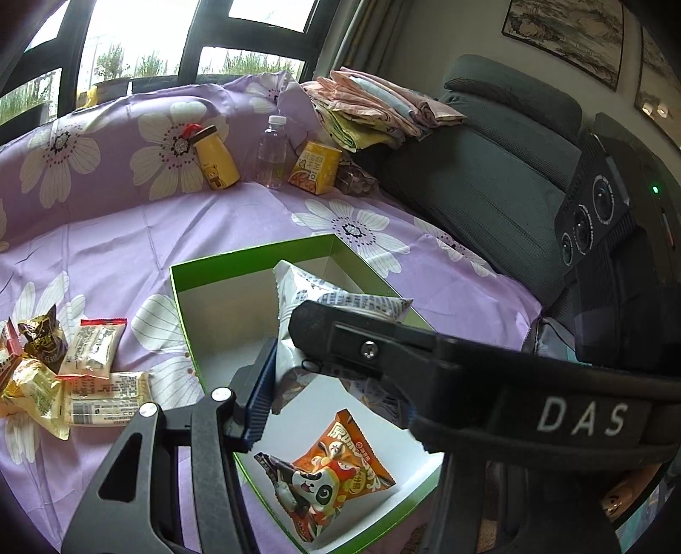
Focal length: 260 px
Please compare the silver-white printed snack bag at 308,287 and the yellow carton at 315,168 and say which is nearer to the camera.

The silver-white printed snack bag.

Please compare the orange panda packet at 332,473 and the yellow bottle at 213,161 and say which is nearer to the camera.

The orange panda packet.

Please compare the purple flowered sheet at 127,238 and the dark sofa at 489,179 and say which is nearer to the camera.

The purple flowered sheet.

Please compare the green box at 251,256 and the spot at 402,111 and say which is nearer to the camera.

The green box at 251,256.

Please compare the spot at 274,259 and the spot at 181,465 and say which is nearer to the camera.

The spot at 181,465.

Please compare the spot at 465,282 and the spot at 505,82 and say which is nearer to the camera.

The spot at 465,282.

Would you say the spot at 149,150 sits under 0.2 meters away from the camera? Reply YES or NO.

NO.

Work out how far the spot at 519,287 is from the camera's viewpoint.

0.56 meters.

